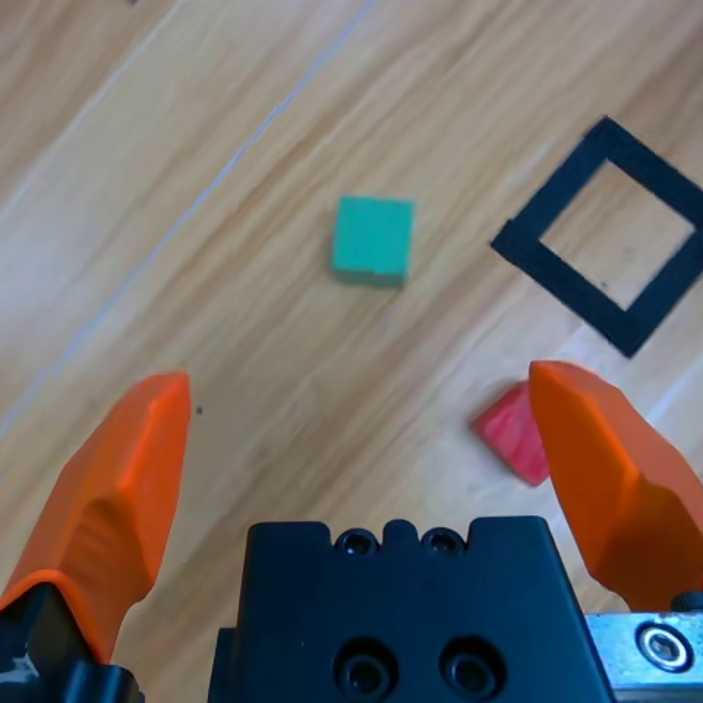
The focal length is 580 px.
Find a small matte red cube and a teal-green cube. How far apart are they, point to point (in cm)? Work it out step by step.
Small matte red cube: pixel (504, 425), depth ≈ 31.9 cm
Teal-green cube: pixel (374, 226), depth ≈ 30.7 cm
Gap across the image ≈ 13.0 cm
Depth gap = 31.9 − 30.7 = 1.2 cm
Total distance = √(gap across the image² + depth gap²) = √(13.0² + 1.2²) = 13.1 cm
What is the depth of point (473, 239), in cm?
34.0
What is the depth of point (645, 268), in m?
0.33
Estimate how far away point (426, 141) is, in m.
0.35
